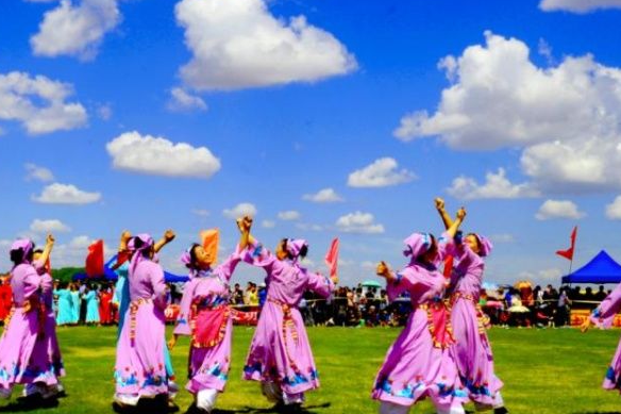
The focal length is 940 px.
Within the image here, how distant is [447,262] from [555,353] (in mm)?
13650

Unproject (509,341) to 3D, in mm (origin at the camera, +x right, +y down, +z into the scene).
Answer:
(6103, 4143, 29630)

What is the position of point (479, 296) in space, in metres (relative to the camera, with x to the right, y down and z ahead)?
(2.22, 1.19, 12.75)

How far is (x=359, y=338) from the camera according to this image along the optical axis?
31069 millimetres

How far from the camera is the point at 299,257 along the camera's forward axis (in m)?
13.0

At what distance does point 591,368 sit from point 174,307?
972 centimetres

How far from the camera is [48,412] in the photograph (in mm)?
12418

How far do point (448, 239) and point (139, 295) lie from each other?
4.25m

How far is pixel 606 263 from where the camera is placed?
4317cm

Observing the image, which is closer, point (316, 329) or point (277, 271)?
point (277, 271)

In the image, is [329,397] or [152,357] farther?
[329,397]

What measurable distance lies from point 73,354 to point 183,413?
38.4ft

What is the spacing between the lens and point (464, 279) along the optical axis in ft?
41.1

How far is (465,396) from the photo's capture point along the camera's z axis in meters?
11.1

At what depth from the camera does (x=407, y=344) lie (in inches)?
429

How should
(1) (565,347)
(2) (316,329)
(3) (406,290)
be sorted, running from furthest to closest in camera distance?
(2) (316,329) → (1) (565,347) → (3) (406,290)

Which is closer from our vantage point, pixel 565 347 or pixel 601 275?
pixel 565 347

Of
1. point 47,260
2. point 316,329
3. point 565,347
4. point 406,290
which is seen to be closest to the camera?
point 406,290

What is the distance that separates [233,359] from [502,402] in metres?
10.7

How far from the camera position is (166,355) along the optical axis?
40.8 ft

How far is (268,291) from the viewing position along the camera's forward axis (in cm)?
1303

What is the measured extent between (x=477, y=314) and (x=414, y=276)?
179 cm

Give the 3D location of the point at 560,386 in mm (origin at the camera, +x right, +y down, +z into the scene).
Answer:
(4380, 3170, 16967)
